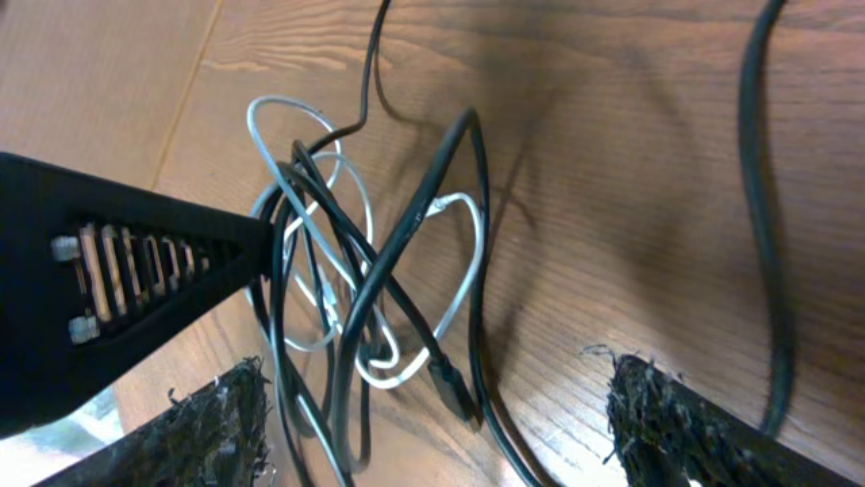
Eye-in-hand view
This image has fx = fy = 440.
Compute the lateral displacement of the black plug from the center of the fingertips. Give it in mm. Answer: It comes to 8 mm right.
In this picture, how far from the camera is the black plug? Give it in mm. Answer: Looks like 176 mm.
